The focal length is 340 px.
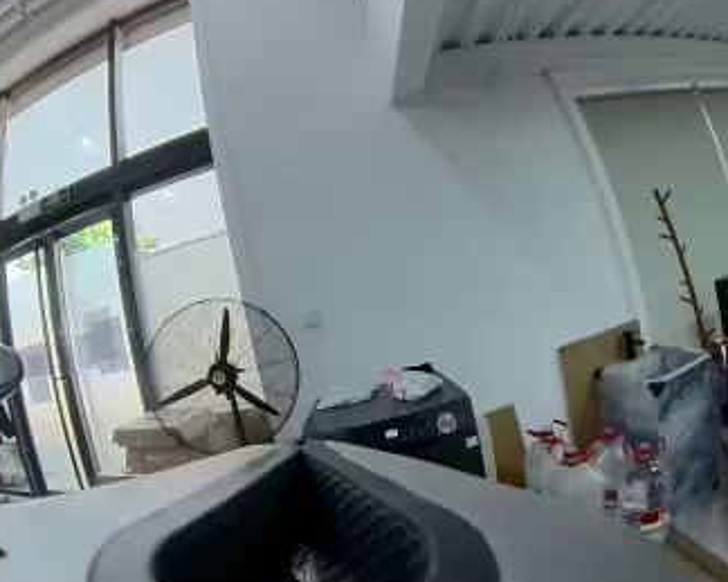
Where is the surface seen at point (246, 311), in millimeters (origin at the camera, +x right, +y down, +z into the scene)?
(-849, 150, 2352)

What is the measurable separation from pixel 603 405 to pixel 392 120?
9.237 feet

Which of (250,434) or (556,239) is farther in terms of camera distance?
(556,239)

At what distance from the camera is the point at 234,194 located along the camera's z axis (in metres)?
2.523

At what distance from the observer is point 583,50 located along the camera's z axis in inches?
102.84

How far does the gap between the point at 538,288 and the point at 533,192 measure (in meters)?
0.772

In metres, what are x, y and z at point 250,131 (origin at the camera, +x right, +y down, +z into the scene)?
(-0.912, -1.341, 2.553)

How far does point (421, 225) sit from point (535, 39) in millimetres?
2114

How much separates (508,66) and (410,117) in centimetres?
103.8

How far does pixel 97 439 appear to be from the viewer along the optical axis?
282.5cm

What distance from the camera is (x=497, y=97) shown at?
266.0 centimetres

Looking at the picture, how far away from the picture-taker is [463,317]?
2.565m

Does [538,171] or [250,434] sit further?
[538,171]

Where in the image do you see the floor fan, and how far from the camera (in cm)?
(223, 371), 202.9 cm

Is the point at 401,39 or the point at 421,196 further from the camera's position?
the point at 421,196

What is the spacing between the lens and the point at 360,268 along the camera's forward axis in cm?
254.0

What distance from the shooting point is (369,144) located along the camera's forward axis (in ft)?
8.488

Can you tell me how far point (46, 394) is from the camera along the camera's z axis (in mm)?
2815
